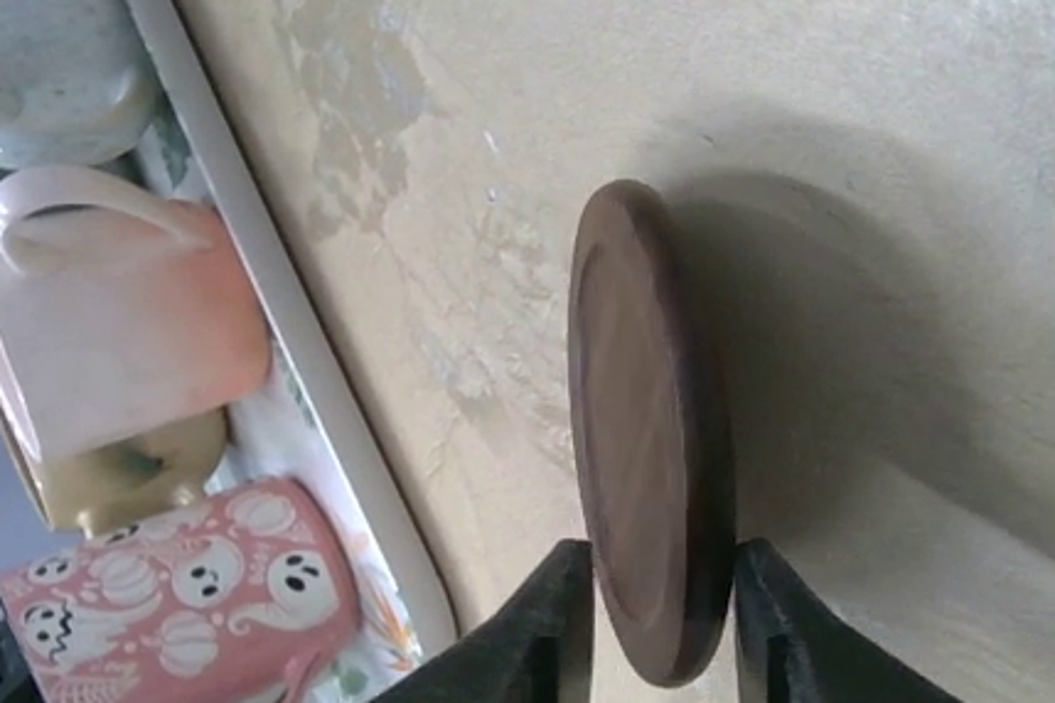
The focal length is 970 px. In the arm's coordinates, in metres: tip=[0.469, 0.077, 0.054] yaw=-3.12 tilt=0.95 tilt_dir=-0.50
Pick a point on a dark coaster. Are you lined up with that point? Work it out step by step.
Dark coaster: pixel (650, 426)
Spot straight below the gripper: (670, 552)
Offset right in the image: about -0.010 m
Offset up in the image: about 0.016 m
Image right, in the arm's axes = (cos(yaw), sin(yaw)) = (cos(-3.12), sin(-3.12)) = (-1.000, -0.022)
Image up, in the arm's axes = (-sin(yaw), cos(yaw)) = (0.022, -1.000)
Move = offset right * image right + offset up * image up = -0.010 * (-1.000, -0.022) + 0.016 * (0.022, -1.000) = (0.010, -0.016) m
Target = tip + move = (0.469, 0.077) + (0.010, -0.016) = (0.479, 0.061) m
Distance to move = sqrt(0.010^2 + (-0.016)^2) = 0.019 m
Lined up (within 0.02 m)? 0.019 < 0.02, so yes
